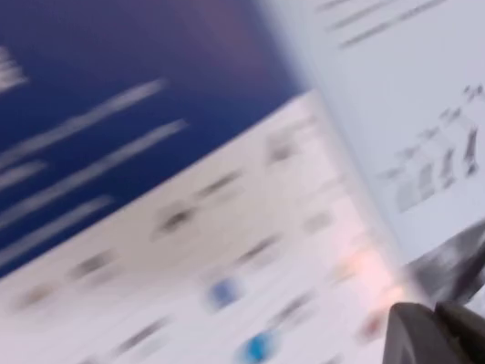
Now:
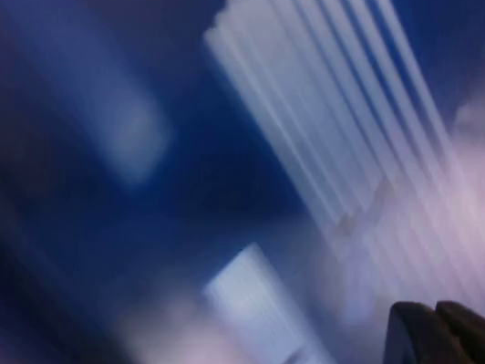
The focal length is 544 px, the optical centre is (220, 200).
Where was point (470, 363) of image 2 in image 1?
on the gripper
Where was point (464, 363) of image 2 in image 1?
on the gripper
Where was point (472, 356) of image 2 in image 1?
on the gripper
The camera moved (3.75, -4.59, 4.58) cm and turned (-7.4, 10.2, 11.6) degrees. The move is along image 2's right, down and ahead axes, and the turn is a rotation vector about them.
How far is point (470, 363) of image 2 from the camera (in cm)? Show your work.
In image 1: it moves with the camera, so can't triangulate
Depth ≈ 8.5 cm
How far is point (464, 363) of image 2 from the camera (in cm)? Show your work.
In image 1: it moves with the camera, so can't triangulate
Depth ≈ 8.5 cm
